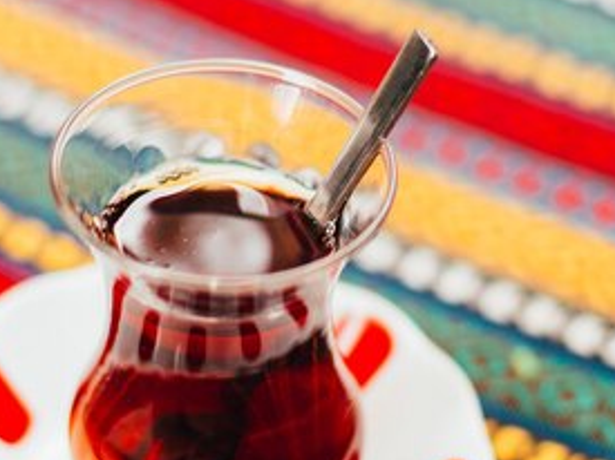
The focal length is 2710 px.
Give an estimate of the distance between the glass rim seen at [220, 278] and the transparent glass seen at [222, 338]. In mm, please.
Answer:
20
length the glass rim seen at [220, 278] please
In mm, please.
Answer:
60
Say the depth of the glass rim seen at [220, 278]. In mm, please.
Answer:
445
